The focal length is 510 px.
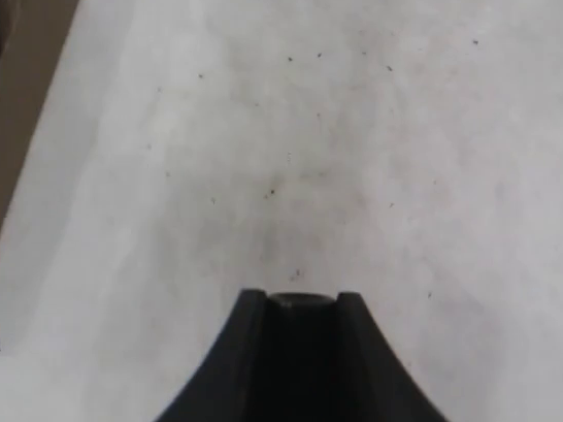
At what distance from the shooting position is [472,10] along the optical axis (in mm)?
206

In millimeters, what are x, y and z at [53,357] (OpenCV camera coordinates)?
(-87, 56, 204)

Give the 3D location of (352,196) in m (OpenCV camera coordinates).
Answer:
(0.028, -0.006, 0.203)

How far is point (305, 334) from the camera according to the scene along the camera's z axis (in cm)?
10.6

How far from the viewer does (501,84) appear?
20.3 cm

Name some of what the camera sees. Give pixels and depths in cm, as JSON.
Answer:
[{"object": "sleeve", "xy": [301, 317], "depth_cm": 10.6}]

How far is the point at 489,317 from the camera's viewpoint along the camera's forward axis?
189mm

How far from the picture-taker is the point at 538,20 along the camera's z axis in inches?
8.00

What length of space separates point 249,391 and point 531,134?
16.9 centimetres

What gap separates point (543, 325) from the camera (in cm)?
18.9

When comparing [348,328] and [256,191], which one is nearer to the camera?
[348,328]

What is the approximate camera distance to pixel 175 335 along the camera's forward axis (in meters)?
0.202

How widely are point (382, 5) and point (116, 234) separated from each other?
14.5 cm

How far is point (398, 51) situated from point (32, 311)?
0.180 m

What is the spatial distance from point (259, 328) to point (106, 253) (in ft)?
0.411

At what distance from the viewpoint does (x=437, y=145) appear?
203mm

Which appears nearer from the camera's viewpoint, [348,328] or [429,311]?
[348,328]
